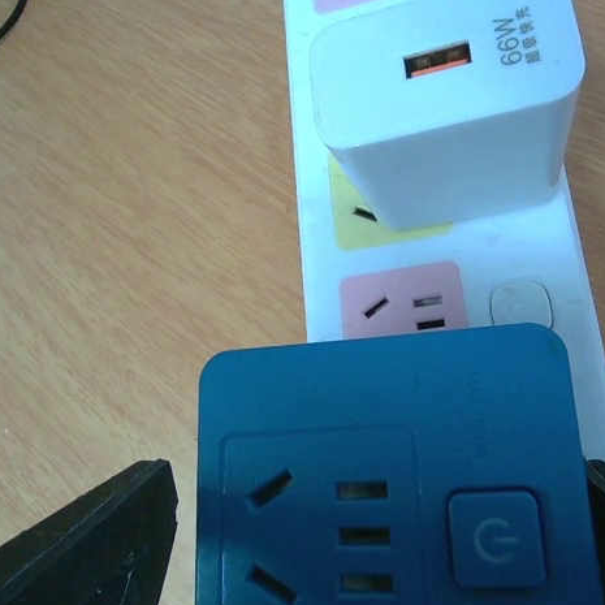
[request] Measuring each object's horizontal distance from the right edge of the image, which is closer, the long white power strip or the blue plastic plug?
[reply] the long white power strip
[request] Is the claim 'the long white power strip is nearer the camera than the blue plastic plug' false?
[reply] yes
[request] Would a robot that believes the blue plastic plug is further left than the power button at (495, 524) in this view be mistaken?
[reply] no
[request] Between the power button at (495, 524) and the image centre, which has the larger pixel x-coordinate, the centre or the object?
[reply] the object
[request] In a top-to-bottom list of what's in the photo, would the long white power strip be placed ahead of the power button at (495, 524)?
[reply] yes
